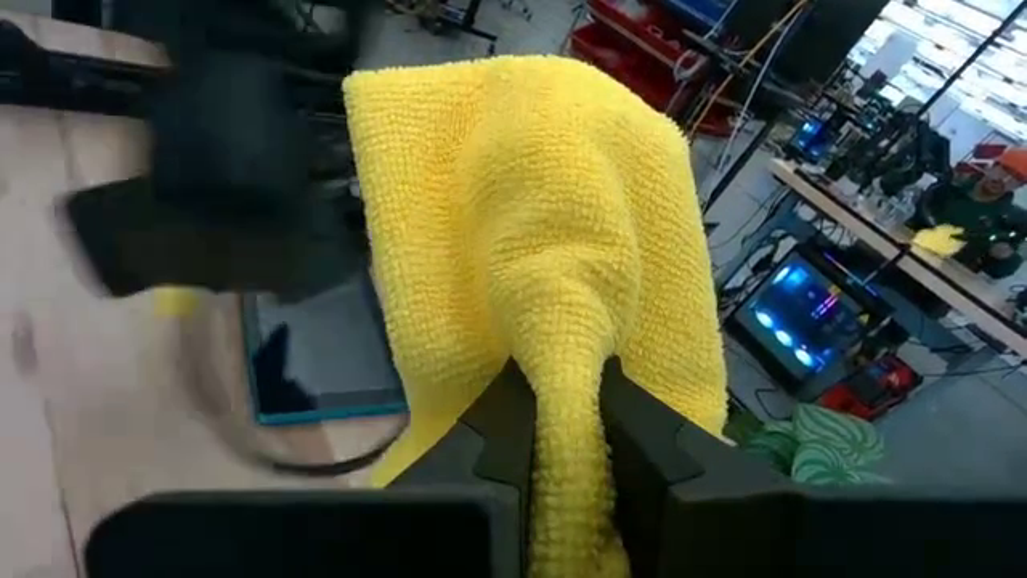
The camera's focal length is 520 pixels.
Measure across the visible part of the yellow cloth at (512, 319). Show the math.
Physical size ≈ 7.0 cm
Edges: (387, 329), (715, 305)
Size in pixels = sqrt((715 - 387)^2 + (329 - 305)^2) = 329 px
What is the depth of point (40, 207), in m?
0.380
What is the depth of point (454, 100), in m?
0.116
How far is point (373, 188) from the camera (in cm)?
11.1
